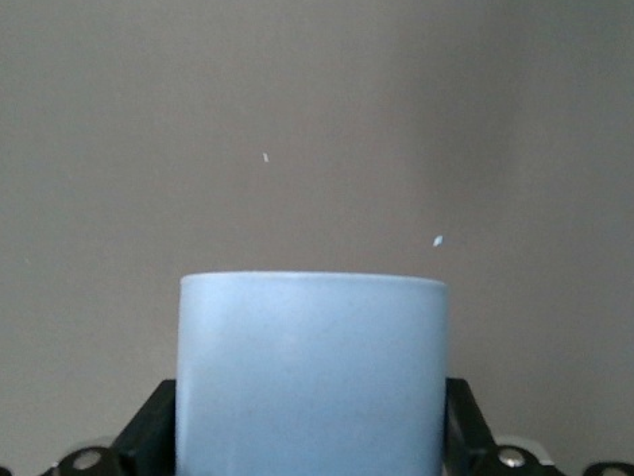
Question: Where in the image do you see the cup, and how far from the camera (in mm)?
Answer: (312, 409), 118 mm

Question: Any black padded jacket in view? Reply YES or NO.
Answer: NO

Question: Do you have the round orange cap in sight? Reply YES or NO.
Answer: NO

